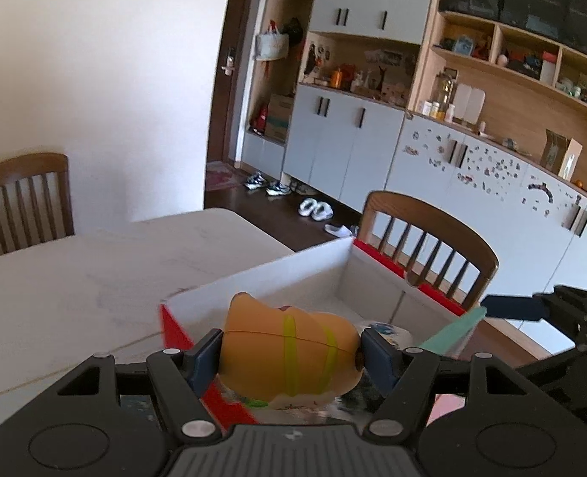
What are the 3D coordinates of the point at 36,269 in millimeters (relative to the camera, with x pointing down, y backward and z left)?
(44, -401, 425)

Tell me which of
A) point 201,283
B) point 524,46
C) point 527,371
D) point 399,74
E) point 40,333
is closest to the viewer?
point 527,371

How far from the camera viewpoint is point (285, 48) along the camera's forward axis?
8.811 ft

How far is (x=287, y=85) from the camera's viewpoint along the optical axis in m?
2.753

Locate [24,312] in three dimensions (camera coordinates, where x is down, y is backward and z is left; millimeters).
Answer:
(98, -326, 383)

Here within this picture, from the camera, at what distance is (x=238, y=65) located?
2.788 metres

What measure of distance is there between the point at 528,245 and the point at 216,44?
183.5 cm

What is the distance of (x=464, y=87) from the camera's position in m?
1.743

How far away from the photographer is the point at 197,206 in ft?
4.727

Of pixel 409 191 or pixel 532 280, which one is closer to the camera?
pixel 532 280

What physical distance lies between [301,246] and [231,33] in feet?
7.127

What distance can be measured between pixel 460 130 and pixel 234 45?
2241 millimetres

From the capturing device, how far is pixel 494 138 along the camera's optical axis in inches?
64.91

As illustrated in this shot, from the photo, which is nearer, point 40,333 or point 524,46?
point 40,333

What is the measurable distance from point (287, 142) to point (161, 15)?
1838 millimetres

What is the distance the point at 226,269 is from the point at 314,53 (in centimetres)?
244.3

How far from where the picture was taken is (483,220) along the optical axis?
1623 mm

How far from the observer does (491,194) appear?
1.552 m

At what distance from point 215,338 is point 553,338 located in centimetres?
210.0

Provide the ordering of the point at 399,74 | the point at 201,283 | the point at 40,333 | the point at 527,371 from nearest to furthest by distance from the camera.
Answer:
the point at 527,371
the point at 40,333
the point at 201,283
the point at 399,74

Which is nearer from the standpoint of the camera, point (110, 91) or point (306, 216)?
point (110, 91)

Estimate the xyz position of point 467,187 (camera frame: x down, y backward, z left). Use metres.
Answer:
(-0.312, -1.656, -1.012)

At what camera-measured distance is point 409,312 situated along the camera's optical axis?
393 millimetres
